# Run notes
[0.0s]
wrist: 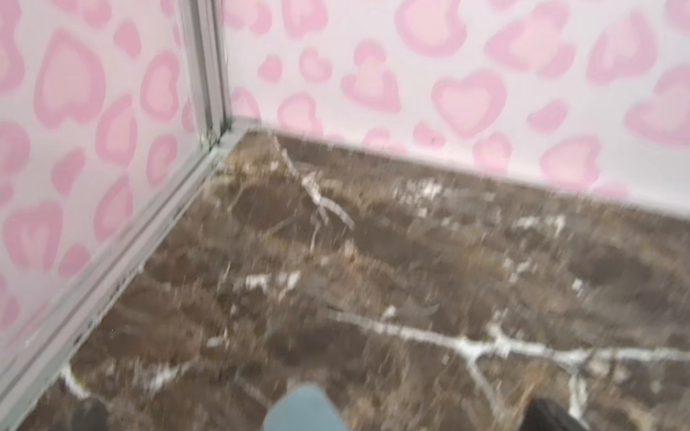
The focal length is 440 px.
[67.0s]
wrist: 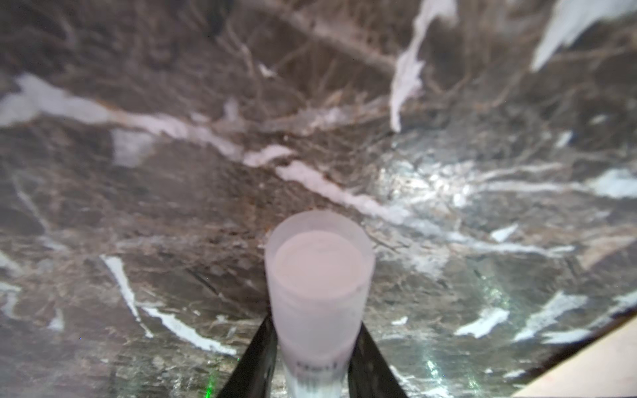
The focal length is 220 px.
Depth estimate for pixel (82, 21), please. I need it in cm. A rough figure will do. ~4 centimetres
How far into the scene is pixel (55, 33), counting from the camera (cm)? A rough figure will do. ~4 centimetres
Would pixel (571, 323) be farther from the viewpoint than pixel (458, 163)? Yes
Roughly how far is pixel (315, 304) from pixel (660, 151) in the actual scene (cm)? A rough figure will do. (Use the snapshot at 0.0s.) ~37 centimetres
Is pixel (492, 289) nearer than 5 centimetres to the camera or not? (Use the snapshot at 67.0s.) No
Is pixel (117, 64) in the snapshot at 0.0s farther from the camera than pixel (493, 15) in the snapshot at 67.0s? Yes
